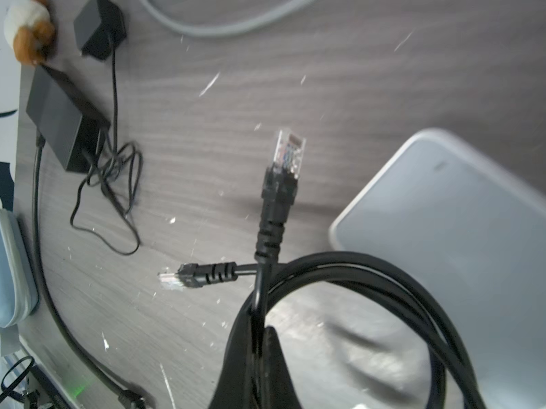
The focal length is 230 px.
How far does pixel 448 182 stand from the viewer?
10.3cm

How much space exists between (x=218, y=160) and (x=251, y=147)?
0.107 ft

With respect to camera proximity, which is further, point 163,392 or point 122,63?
point 122,63

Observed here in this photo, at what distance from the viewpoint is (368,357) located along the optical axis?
0.448 feet

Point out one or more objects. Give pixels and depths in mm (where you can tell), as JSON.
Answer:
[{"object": "loose black cable", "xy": [36, 198]}, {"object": "white box", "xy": [467, 265], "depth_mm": 99}, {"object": "blue case", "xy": [3, 265], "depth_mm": 331}]

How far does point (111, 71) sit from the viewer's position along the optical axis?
0.840 ft

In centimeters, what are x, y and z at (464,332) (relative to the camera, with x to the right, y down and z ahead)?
(8.3, 5.2, 10.0)

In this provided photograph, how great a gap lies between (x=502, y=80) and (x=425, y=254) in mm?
86

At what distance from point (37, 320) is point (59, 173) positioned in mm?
223

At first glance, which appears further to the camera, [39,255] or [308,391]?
[39,255]

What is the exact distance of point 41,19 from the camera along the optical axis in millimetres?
305

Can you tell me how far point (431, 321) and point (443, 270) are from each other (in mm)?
22

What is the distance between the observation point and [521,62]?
0.109 meters

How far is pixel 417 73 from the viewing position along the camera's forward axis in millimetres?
127

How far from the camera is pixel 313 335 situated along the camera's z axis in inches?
5.96

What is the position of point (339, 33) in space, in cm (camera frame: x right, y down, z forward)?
(4.1, -10.0, 14.5)

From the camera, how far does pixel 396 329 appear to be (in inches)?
5.14
